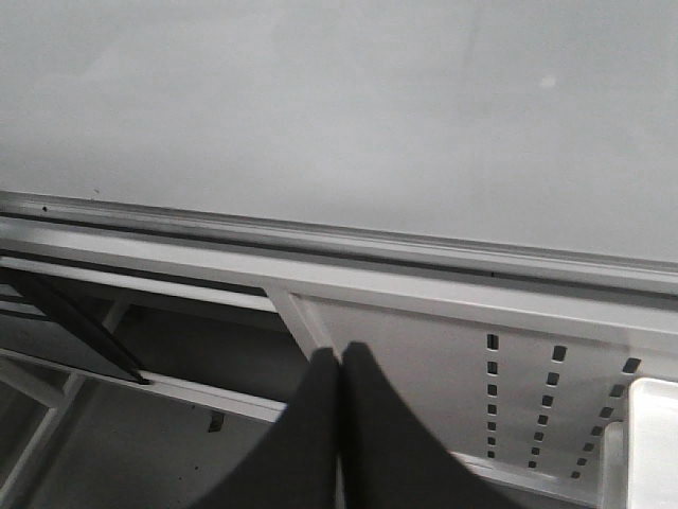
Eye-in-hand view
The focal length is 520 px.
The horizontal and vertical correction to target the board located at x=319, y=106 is zero inches left and two inches up.
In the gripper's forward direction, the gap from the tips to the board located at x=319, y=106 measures five inches.
